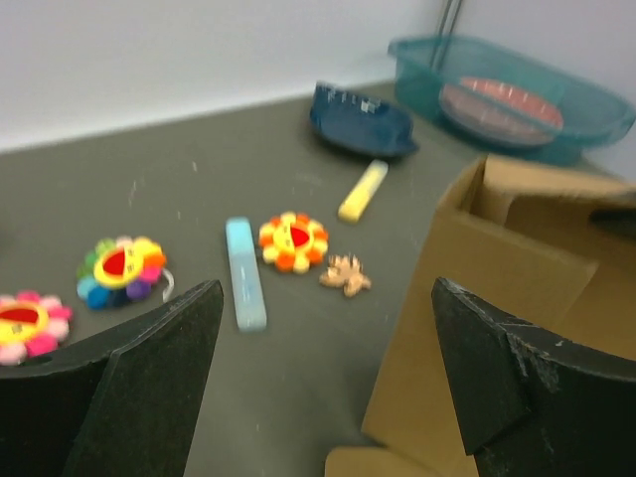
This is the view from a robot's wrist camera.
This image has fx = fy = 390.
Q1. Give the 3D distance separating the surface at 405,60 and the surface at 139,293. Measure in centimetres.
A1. About 51.9 cm.

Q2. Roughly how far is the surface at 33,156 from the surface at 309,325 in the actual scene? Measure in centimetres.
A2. About 37.6 cm.

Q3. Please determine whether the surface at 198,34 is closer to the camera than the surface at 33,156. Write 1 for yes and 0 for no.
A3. 0

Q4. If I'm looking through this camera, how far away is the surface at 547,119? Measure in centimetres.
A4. About 62.4 cm.

